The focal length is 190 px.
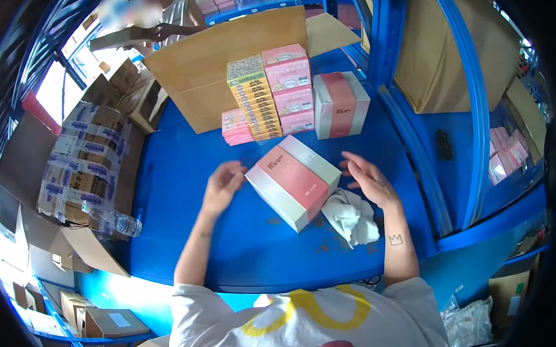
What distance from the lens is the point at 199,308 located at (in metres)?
0.272

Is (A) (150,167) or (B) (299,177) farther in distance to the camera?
(A) (150,167)

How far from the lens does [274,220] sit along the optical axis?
1.455 ft

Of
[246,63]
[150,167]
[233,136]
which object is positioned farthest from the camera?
[150,167]

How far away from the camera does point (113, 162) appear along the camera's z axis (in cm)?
46.2

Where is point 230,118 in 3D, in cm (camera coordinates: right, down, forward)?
(-13.2, -15.5, 50.5)

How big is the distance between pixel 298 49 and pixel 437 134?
1.692 feet

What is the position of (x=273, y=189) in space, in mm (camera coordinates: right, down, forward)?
(-9, 30, 349)

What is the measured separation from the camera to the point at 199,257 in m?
0.358

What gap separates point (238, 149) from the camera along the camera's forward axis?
0.574m

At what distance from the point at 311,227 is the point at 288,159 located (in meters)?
0.171

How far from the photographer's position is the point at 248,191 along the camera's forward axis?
1.527ft

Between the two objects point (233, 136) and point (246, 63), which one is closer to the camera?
point (246, 63)

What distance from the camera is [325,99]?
407 millimetres

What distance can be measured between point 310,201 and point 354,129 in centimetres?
27.5

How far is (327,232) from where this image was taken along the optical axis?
1.343ft

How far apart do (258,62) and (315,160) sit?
0.242 m

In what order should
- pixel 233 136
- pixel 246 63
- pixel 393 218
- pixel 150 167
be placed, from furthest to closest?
pixel 150 167 > pixel 233 136 > pixel 246 63 > pixel 393 218

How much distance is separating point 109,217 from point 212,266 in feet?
1.150

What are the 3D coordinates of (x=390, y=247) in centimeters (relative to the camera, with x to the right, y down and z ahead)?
(22.9, 15.3, 31.5)

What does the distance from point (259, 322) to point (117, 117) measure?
0.778 metres

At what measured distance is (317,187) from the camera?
33.7 centimetres
